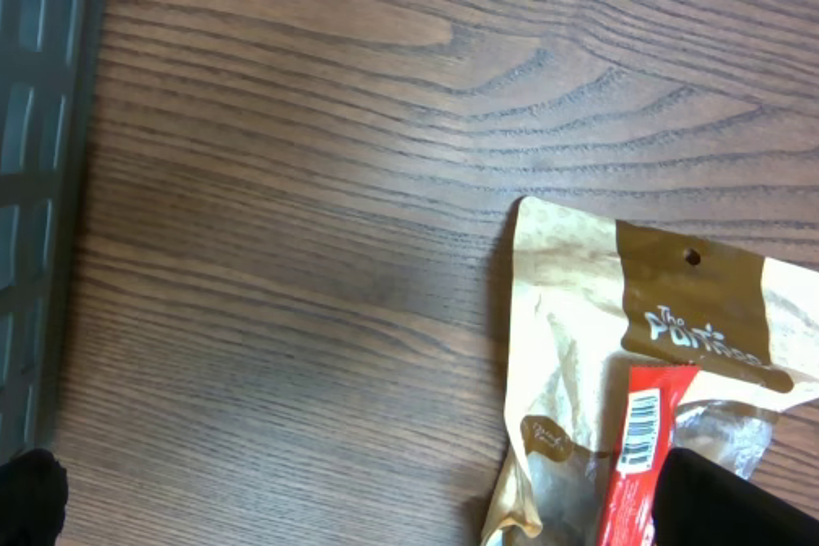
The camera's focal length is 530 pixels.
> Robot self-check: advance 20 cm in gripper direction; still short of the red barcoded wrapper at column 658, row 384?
No.
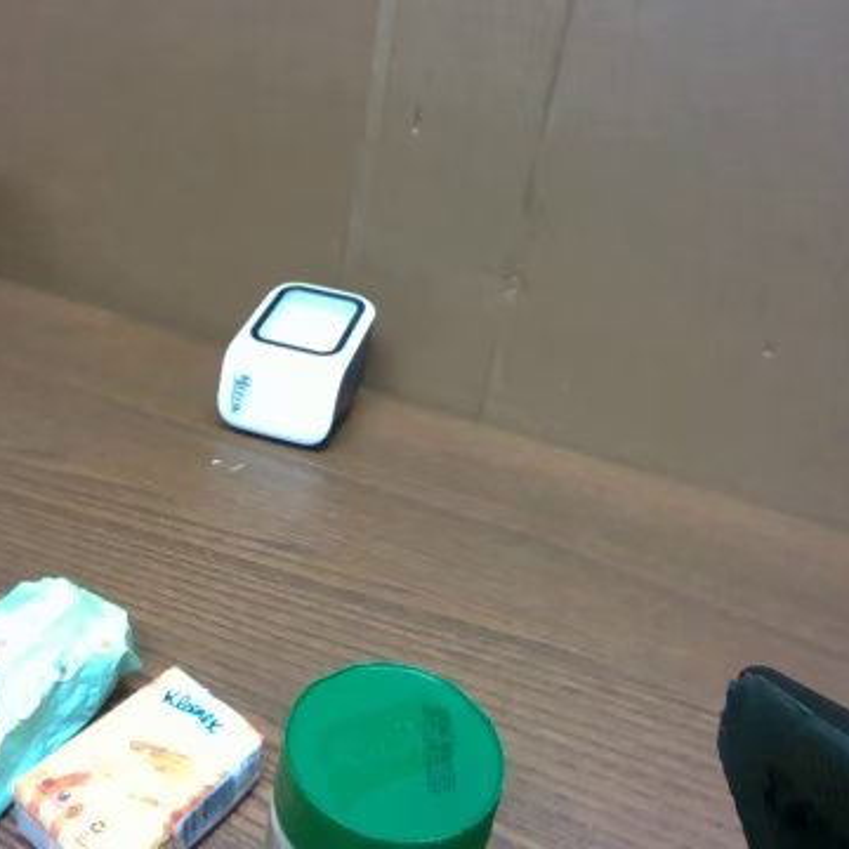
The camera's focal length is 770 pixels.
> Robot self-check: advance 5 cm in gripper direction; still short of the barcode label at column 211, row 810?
Yes.
